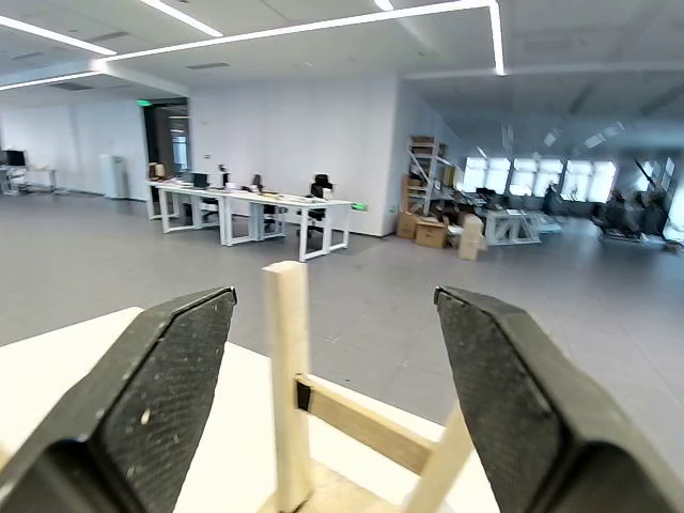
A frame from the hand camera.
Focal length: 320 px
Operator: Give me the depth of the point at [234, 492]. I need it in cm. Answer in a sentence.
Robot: The point at [234, 492] lies at roughly 30.4 centimetres from the camera.
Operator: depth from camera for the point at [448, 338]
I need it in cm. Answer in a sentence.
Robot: The z-distance from the camera to the point at [448, 338] is 9.3 centimetres.
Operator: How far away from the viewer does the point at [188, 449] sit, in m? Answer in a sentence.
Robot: The distance between the lens and the point at [188, 449] is 0.075 metres.
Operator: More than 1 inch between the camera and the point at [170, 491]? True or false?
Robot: true
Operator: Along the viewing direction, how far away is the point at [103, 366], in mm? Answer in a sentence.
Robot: The z-distance from the camera to the point at [103, 366] is 60 millimetres.
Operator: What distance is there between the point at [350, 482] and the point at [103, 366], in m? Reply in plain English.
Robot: Straight-line distance, the point at [350, 482] to the point at [103, 366]: 0.324 metres.
